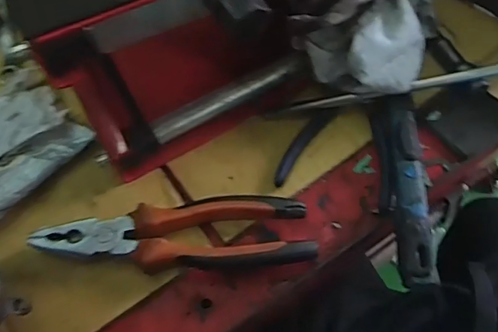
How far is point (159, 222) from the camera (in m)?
0.339
